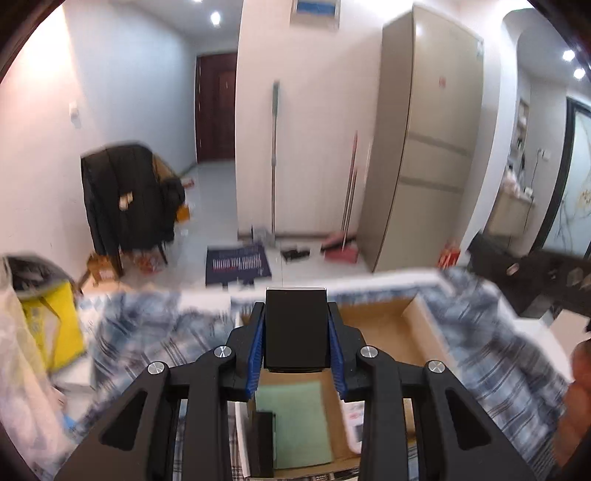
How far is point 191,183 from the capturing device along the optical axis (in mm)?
2817

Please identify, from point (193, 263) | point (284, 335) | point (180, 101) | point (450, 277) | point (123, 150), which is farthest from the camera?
point (180, 101)

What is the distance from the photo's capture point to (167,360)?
0.211 meters

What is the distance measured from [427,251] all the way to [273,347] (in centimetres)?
158.5

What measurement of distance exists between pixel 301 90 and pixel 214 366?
1.552 m

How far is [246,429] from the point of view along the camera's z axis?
0.502ft

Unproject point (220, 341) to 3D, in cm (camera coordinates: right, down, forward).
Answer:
(-9.1, 11.2, 25.0)

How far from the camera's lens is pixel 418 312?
0.271 metres

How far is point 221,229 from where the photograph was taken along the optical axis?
192.6cm

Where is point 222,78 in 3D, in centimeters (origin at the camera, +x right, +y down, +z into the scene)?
(-125.1, -295.9, 295.5)

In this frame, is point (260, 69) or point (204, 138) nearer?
point (260, 69)

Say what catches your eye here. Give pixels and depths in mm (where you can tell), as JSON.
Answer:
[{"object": "black coat", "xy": [125, 199], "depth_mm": 968}, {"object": "open cardboard box", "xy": [373, 326], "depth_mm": 284}, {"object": "fridge", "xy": [424, 147], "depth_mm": 978}, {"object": "yellow bag", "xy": [51, 318]}, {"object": "black rectangular box", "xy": [295, 329], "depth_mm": 96}]

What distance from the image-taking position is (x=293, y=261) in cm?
160.3

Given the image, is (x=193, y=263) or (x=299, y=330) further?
(x=193, y=263)

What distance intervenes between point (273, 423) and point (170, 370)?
0.485 ft

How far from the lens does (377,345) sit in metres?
0.261

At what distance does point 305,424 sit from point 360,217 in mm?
1651

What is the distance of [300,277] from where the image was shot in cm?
147.1
